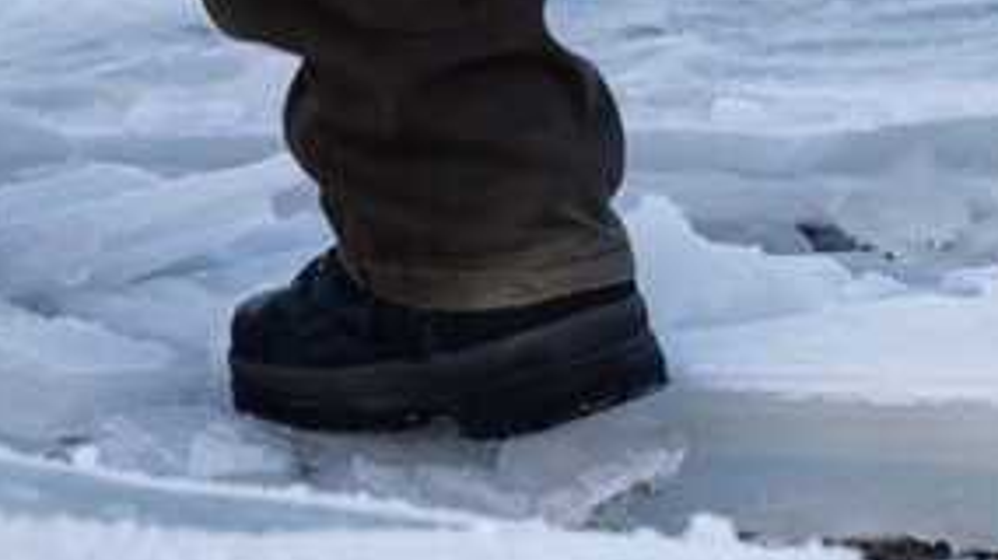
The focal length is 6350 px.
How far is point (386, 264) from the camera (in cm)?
412.0
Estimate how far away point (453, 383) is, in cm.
410.3
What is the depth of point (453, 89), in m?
4.060
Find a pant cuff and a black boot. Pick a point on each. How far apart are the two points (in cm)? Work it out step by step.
Pant cuff: at (491, 281), depth ~ 409.6 cm
Black boot: at (435, 358), depth ~ 410.0 cm
Difference across the image ~ 6.2 cm
Depth difference = 410.0 - 409.6 = 0.4 cm
Straight-line distance = sqrt(difference across the image**2 + depth difference**2) = sqrt(6.2**2 + 0.4**2) = 6.2 cm
